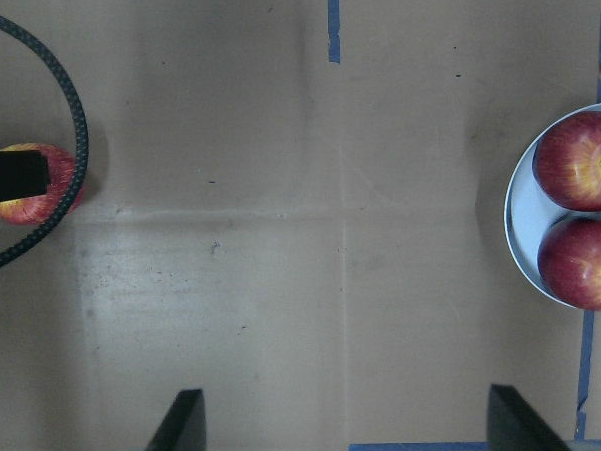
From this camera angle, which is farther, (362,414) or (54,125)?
(362,414)

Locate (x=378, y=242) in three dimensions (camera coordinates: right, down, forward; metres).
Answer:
(0.072, 0.016, 0.425)

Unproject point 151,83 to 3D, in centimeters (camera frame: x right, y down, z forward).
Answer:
(-13.1, -12.5, 41.3)

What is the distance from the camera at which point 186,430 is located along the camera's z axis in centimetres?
12.6

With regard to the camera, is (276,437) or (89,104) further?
(276,437)

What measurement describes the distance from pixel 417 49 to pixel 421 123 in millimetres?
62

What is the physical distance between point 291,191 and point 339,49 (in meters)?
0.130

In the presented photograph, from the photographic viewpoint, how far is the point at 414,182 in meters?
0.416

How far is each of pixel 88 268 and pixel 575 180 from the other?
423mm

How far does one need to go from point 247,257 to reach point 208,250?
3.7cm

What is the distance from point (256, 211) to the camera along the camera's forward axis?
0.425 meters

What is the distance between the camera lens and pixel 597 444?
44.4 centimetres

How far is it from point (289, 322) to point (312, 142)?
169mm

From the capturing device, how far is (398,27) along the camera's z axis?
398 millimetres

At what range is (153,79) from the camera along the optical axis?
0.412 meters

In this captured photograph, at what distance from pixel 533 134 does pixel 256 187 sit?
249 millimetres

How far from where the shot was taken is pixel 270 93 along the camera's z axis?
41.0 centimetres

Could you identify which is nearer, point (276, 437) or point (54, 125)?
point (54, 125)

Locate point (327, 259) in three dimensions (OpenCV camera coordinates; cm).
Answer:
(2.5, 3.2, 42.9)

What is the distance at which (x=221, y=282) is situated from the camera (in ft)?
1.430

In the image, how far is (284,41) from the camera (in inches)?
15.88
